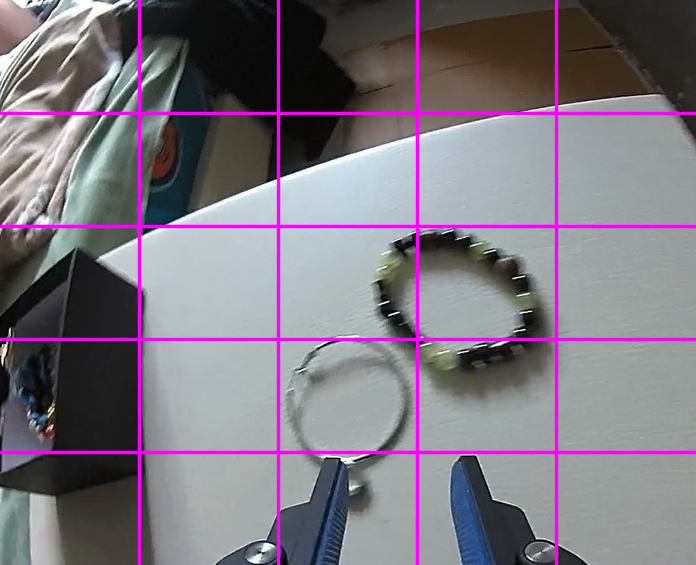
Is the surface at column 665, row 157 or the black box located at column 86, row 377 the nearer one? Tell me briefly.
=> The surface at column 665, row 157 is in front.
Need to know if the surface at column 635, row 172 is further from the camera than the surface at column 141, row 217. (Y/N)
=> N
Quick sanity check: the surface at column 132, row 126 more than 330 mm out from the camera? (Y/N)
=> Y
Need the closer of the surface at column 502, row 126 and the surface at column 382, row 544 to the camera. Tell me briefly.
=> The surface at column 382, row 544 is nearer the lens.
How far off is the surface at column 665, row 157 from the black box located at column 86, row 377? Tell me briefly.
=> Close to 295 mm.
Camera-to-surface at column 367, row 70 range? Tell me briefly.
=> I'd estimate 1050 mm.
